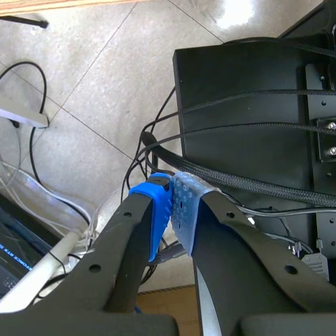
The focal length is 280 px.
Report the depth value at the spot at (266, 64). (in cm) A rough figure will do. 35 cm
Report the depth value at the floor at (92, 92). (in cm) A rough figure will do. 80 cm
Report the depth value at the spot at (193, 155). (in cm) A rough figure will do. 35 cm
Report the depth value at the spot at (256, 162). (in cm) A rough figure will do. 36 cm
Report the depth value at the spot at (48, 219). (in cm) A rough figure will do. 81 cm
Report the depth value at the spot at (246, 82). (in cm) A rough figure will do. 35 cm
